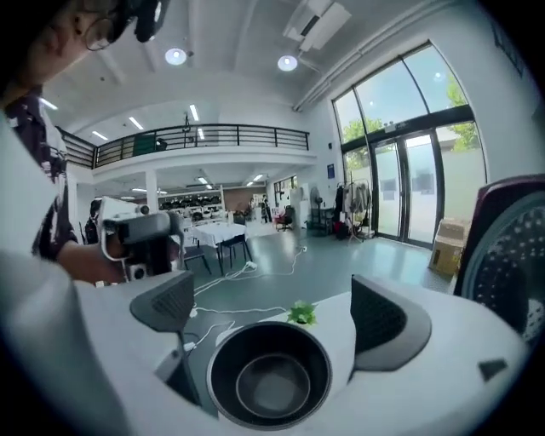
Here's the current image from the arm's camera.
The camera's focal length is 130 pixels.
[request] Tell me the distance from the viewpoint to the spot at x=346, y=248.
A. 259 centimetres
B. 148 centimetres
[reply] A
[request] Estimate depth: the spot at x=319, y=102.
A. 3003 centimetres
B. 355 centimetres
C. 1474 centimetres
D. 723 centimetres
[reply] B
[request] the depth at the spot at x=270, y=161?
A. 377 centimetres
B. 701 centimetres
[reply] A
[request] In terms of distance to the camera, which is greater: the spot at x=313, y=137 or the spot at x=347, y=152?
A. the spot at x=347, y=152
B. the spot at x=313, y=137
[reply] B
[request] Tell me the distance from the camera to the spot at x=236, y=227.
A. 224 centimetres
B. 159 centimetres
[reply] A
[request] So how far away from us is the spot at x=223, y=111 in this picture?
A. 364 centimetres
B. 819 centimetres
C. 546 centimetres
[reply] A
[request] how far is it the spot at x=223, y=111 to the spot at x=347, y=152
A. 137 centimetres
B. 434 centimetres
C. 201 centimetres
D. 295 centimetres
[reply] B
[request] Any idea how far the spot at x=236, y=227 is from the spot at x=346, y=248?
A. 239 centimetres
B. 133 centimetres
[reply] A
